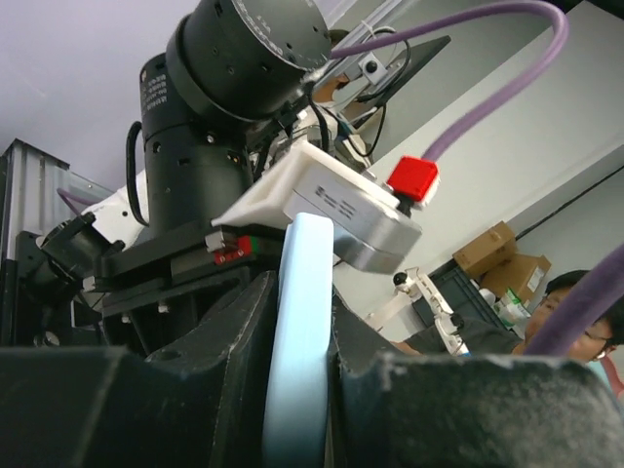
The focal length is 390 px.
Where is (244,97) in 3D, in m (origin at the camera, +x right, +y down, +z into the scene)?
(-0.030, -0.064, 0.173)

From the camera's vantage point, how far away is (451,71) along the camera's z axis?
2.67m

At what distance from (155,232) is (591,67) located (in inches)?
110.05

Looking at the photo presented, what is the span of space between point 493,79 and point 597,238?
3.777ft

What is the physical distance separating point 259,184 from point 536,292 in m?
2.33

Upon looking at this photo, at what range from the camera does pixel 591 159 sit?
2.03 meters

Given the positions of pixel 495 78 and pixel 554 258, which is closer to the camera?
pixel 554 258

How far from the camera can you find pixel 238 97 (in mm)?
173

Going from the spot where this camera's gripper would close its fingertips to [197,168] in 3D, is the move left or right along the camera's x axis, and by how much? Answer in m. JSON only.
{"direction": "left", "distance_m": 0.050}

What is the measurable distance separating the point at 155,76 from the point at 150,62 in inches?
0.42

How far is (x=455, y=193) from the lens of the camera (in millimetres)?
2330

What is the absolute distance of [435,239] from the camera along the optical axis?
2.30 meters

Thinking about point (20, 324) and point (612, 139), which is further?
point (612, 139)

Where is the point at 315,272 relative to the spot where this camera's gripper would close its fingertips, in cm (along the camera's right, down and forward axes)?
(0.6, -0.8, -5.2)

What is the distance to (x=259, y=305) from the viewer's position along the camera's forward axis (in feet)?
0.33

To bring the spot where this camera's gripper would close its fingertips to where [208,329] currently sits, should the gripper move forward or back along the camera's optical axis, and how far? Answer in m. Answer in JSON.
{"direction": "back", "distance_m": 0.062}

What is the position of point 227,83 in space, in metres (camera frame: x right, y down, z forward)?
(-0.036, -0.068, 0.168)

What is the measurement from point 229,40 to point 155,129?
6.6cm

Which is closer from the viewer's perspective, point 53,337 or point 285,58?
point 285,58

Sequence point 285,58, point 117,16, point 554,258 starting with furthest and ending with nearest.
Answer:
1. point 554,258
2. point 117,16
3. point 285,58

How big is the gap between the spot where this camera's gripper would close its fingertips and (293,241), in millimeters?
49

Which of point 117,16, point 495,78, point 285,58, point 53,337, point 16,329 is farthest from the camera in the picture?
point 495,78

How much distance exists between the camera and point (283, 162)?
14.6 cm

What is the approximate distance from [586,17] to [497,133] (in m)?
0.87

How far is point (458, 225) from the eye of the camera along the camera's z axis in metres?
2.26

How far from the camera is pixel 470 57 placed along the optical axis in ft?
8.66

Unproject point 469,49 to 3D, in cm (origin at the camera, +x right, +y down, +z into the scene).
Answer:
(111.8, -132.5, 266.0)
